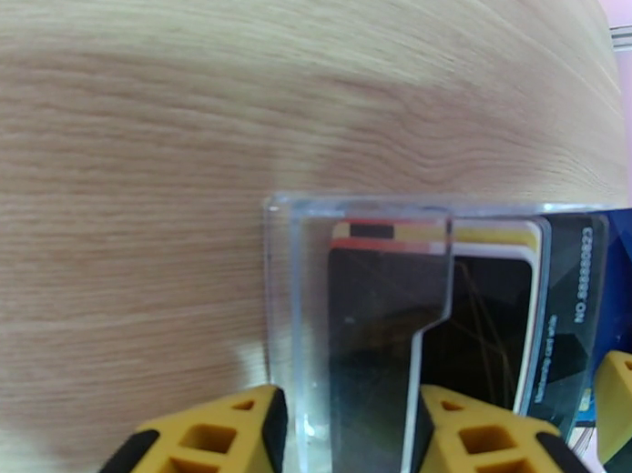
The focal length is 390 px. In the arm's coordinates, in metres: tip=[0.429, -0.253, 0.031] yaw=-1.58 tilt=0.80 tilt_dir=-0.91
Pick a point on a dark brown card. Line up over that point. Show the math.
Dark brown card: pixel (373, 337)
Going straight down, the gripper lands at: (315, 383)
Offset right in the picture ≈ 0.008 m
Offset up in the picture ≈ 0.016 m
Picture right, in the arm's axes = (cos(yaw), sin(yaw)) = (cos(-1.58), sin(-1.58)) = (-0.009, -1.000)
Picture up, in the arm's axes = (-sin(yaw), cos(yaw)) = (1.000, -0.009)
Move = offset right × picture right + offset up × picture up = 0.008 × (-0.009, -1.000) + 0.016 × (1.000, -0.009) = (0.016, -0.008) m
Goal = tip + move = (0.429, -0.253) + (0.016, -0.008) = (0.445, -0.261) m
Length of the move = √(0.016² + (-0.008)²) = 0.018 m
Lined up before the move (within 0.02 m)? 0.018 < 0.02, so yes
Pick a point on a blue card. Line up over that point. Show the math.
Blue card: pixel (625, 285)
Going straight down, the gripper lands at: (315, 383)
Offset right in the picture ≈ 0.089 m
Offset up in the picture ≈ 0.022 m
Picture right, in the arm's axes = (cos(yaw), sin(yaw)) = (cos(-1.58), sin(-1.58)) = (-0.009, -1.000)
Picture up, in the arm's axes = (-sin(yaw), cos(yaw)) = (1.000, -0.009)
Move = offset right × picture right + offset up × picture up = 0.089 × (-0.009, -1.000) + 0.022 × (1.000, -0.009) = (0.021, -0.089) m
Goal = tip + move = (0.429, -0.253) + (0.021, -0.089) = (0.450, -0.342) m
Length of the move = √(0.021² + (-0.089)²) = 0.091 m
Lined up before the move (within 0.02 m)? 0.091 ≥ 0.02, so no
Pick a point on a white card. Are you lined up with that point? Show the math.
White card: pixel (525, 310)
Going straight down, the gripper lands at: (315, 383)
Offset right in the picture ≈ 0.032 m
Offset up in the picture ≈ 0.023 m
Picture right, in the arm's axes = (cos(yaw), sin(yaw)) = (cos(-1.58), sin(-1.58)) = (-0.009, -1.000)
Picture up, in the arm's axes = (-sin(yaw), cos(yaw)) = (1.000, -0.009)
Move = offset right × picture right + offset up × picture up = 0.032 × (-0.009, -1.000) + 0.023 × (1.000, -0.009) = (0.023, -0.032) m
Goal = tip + move = (0.429, -0.253) + (0.023, -0.032) = (0.452, -0.285) m
Length of the move = √(0.023² + (-0.032)²) = 0.039 m
Lined up (within 0.02 m)? 0.039 ≥ 0.02, so no
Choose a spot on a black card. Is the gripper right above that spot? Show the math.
Black card: pixel (569, 303)
Going straight down, the gripper lands at: (315, 383)
Offset right in the picture ≈ 0.053 m
Offset up in the picture ≈ 0.022 m
Picture right, in the arm's axes = (cos(yaw), sin(yaw)) = (cos(-1.58), sin(-1.58)) = (-0.009, -1.000)
Picture up, in the arm's axes = (-sin(yaw), cos(yaw)) = (1.000, -0.009)
Move = offset right × picture right + offset up × picture up = 0.053 × (-0.009, -1.000) + 0.022 × (1.000, -0.009) = (0.022, -0.053) m
Goal = tip + move = (0.429, -0.253) + (0.022, -0.053) = (0.451, -0.306) m
Length of the move = √(0.022² + (-0.053)²) = 0.057 m
Lined up (within 0.02 m)? 0.057 ≥ 0.02, so no
